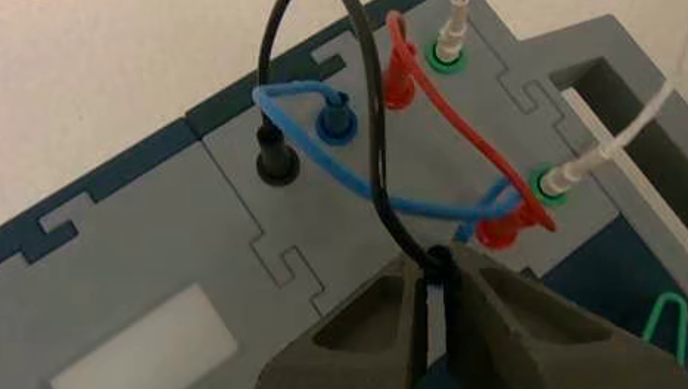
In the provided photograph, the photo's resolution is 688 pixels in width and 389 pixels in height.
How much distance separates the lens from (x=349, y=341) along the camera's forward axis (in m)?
0.09

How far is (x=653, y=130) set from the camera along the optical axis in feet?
0.71

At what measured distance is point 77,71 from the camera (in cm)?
29.6

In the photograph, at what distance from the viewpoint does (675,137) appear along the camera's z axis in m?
0.21

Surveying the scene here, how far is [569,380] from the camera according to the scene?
77 millimetres

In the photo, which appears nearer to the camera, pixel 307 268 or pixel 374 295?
pixel 374 295

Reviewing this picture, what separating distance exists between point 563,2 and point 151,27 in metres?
0.20

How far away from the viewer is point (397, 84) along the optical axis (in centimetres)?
20.5

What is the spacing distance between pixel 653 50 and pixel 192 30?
0.23 m

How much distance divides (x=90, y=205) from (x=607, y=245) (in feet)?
0.53

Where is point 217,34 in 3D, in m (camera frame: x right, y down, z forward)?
(-0.059, -0.076, 0.304)

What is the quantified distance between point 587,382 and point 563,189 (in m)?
0.13

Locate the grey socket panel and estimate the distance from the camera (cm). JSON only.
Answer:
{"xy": [148, 251], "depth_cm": 19.7}

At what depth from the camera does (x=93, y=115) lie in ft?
0.96

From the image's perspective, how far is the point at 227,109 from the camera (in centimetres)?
20.7

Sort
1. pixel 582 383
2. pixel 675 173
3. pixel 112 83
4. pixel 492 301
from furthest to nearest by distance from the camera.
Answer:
pixel 112 83
pixel 675 173
pixel 492 301
pixel 582 383

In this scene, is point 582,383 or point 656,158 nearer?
point 582,383

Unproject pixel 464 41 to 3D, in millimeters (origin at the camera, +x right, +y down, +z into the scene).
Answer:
(42, -53, 216)
